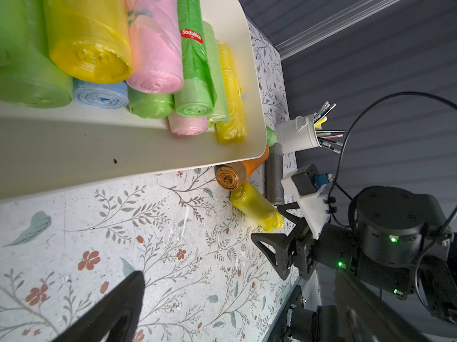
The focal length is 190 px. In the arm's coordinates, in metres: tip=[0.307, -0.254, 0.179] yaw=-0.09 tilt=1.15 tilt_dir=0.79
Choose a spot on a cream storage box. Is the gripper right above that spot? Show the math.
Cream storage box: at (83, 148)
Going straight down, the gripper lands at: (100, 259)
Offset right in the image ≈ -0.036 m
Offset up in the image ≈ 0.093 m
Image right, in the arm's axes = (cos(yaw), sin(yaw)) = (cos(-0.09), sin(-0.09)) = (0.996, -0.090)
Image up, in the arm's axes = (-sin(yaw), cos(yaw)) = (0.090, 0.996)
Move = offset right * image right + offset up * image up = -0.036 * (0.996, -0.090) + 0.093 * (0.090, 0.996) = (-0.027, 0.096) m
Target = tip + move = (0.307, -0.254) + (-0.027, 0.096) = (0.280, -0.158) m
Length of the move = sqrt((-0.027)^2 + 0.096^2) = 0.100 m
Lined up (within 0.02 m)? 0.100 >= 0.02, so no
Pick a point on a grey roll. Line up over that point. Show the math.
Grey roll: at (274, 174)
Going straight down, the gripper lands at: (100, 259)
Offset right in the image ≈ 0.328 m
Offset up in the image ≈ 0.154 m
Image right, in the arm's axes = (cos(yaw), sin(yaw)) = (cos(-0.09), sin(-0.09)) = (0.996, -0.090)
Image up, in the arm's axes = (-sin(yaw), cos(yaw)) = (0.090, 0.996)
Move = offset right * image right + offset up * image up = 0.328 * (0.996, -0.090) + 0.154 * (0.090, 0.996) = (0.341, 0.124) m
Target = tip + move = (0.307, -0.254) + (0.341, 0.124) = (0.648, -0.130) m
Length of the move = sqrt(0.341^2 + 0.124^2) = 0.363 m
Already lined up (within 0.02 m)? 0.363 >= 0.02, so no
